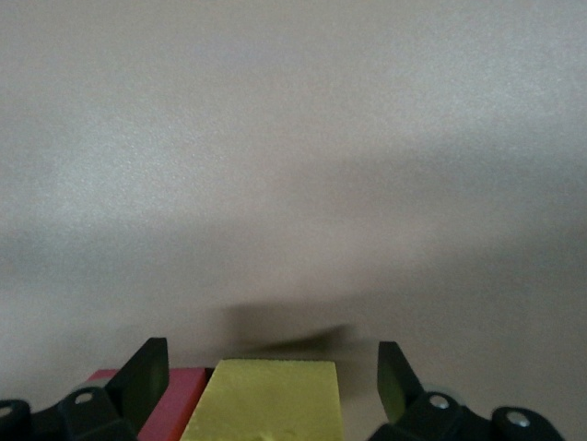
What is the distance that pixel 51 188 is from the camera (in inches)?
6.88

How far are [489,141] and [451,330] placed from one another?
91mm

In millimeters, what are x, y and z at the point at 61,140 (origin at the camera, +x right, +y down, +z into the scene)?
(-111, -38, 171)

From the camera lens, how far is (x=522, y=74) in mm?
155

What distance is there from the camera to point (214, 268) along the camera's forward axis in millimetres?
176

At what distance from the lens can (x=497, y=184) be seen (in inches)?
6.38

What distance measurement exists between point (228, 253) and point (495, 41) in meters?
0.15

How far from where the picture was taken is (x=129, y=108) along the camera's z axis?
167 millimetres

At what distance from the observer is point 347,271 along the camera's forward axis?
172 mm

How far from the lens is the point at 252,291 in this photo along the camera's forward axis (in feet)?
0.58

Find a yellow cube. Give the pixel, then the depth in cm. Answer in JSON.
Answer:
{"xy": [266, 400], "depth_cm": 15.0}

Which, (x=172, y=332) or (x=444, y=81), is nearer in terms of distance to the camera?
(x=444, y=81)

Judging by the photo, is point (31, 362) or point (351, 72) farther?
point (31, 362)

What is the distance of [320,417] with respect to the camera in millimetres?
139

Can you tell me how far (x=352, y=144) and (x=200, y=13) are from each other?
8.9 cm

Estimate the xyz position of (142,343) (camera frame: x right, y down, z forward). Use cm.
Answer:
(-7.8, 6.4, 18.4)

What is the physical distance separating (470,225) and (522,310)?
4.9 cm
